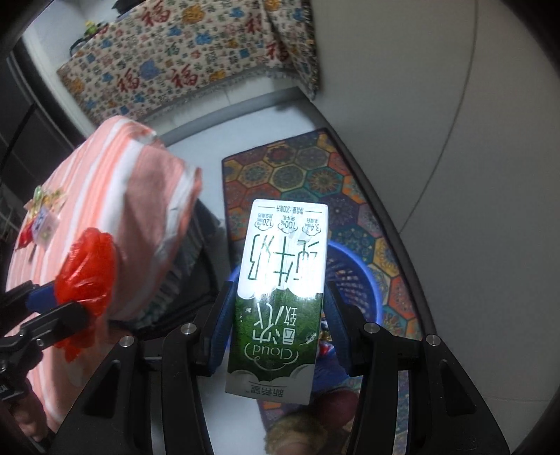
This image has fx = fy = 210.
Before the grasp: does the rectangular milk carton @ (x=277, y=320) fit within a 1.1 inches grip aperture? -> Nope
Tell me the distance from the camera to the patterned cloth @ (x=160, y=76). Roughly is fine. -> 25 inches
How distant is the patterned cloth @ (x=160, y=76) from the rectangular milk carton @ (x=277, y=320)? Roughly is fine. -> 39 inches
